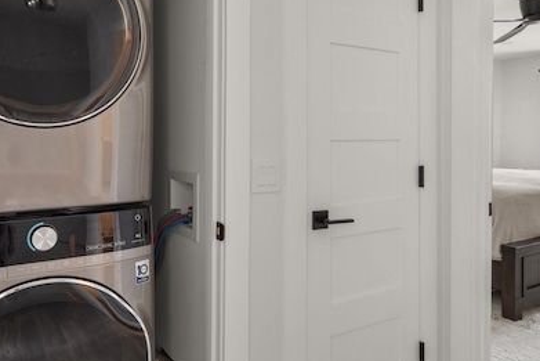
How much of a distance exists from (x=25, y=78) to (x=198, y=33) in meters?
0.63

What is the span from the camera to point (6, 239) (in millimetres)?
1135

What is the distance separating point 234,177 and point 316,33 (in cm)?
65

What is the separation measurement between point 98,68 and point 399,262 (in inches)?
57.0

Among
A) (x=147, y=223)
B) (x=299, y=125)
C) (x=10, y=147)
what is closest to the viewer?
(x=10, y=147)

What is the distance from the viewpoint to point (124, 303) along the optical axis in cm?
132

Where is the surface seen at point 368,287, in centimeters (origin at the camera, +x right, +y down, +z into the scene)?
(39, 43, 195)

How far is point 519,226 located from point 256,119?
2.82 metres

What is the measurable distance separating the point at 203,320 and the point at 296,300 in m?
0.33

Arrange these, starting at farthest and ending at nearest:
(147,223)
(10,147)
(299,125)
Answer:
(299,125)
(147,223)
(10,147)

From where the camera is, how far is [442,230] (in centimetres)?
217

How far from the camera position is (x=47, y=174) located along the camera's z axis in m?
1.19

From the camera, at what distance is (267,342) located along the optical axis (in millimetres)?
1601

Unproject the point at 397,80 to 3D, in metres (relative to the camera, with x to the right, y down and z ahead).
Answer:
(0.52, -0.41, 2.02)

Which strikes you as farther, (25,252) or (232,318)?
(232,318)

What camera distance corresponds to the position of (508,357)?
9.43 feet

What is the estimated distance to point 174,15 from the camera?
1774mm

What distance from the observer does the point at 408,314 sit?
208cm

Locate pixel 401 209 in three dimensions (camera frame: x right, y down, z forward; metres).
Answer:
(0.55, 0.12, 2.05)

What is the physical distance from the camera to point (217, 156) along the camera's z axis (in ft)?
4.81

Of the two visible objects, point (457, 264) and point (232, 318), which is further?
point (457, 264)

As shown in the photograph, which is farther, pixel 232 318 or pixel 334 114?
pixel 334 114

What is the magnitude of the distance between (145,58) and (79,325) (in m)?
0.76
